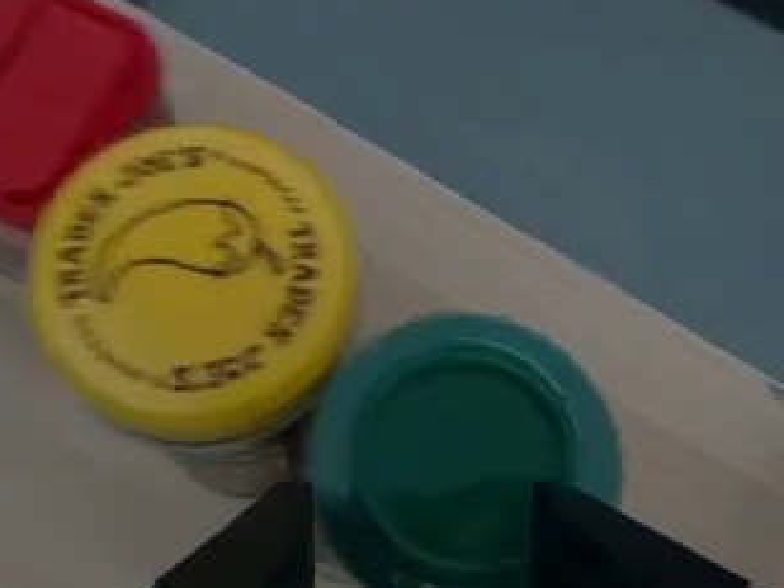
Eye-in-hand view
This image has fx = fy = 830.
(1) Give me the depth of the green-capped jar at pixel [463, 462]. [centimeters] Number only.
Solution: 11.1
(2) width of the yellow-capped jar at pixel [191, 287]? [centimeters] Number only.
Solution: 4.7
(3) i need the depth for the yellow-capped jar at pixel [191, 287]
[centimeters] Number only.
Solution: 11.8
